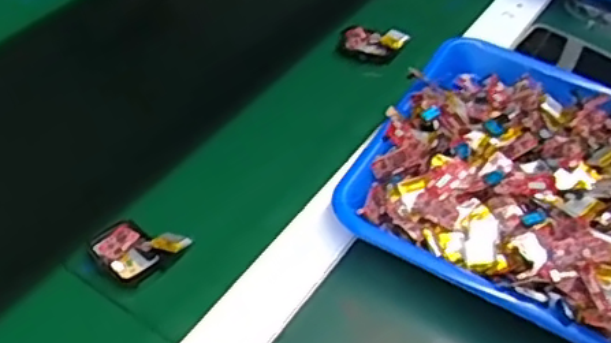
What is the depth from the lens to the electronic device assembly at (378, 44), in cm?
66.4
